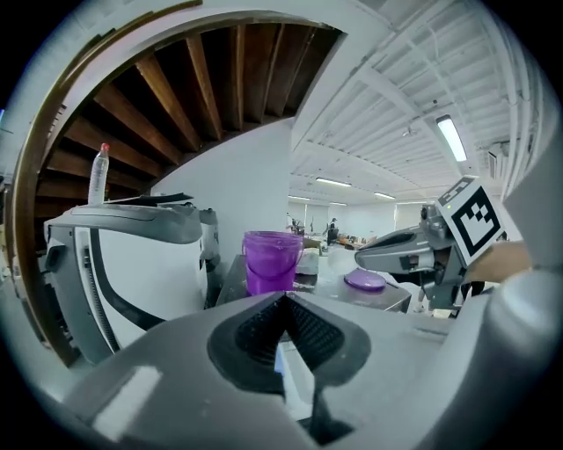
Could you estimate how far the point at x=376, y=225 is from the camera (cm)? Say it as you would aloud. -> four hundred ninety-two centimetres
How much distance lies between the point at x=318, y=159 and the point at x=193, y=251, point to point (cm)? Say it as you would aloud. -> three hundred fifteen centimetres
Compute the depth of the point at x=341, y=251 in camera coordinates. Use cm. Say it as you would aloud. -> twenty centimetres
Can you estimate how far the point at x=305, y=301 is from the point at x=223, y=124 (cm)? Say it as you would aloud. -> one hundred seventy-four centimetres
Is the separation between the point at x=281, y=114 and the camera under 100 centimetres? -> no
